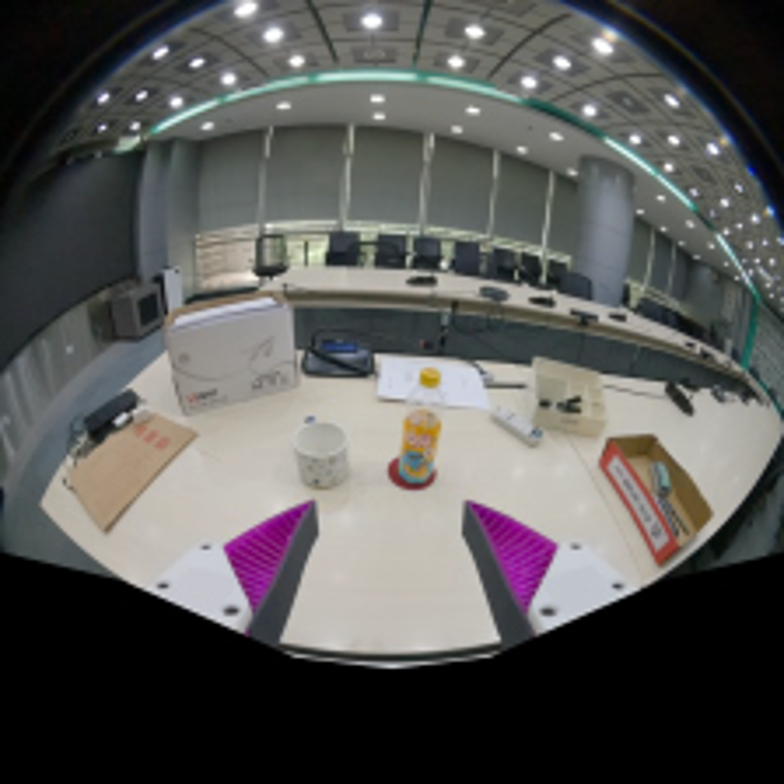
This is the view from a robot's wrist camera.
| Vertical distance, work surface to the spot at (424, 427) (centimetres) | 13 |
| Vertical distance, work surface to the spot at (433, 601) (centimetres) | 0 |
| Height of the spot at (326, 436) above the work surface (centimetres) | 5 |
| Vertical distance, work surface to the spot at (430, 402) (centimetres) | 18 |
